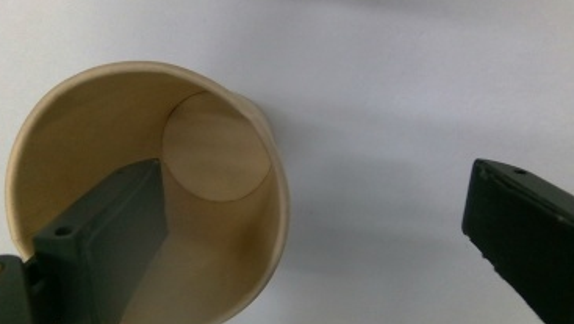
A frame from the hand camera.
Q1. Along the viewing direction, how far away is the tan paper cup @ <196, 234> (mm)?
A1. 135 mm

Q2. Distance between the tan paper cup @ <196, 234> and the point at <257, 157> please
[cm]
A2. 4.9 cm

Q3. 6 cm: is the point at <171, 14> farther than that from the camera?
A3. yes

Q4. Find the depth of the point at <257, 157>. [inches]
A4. 6.5 in

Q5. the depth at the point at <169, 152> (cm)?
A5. 16.5 cm

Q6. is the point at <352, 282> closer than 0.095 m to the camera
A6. no

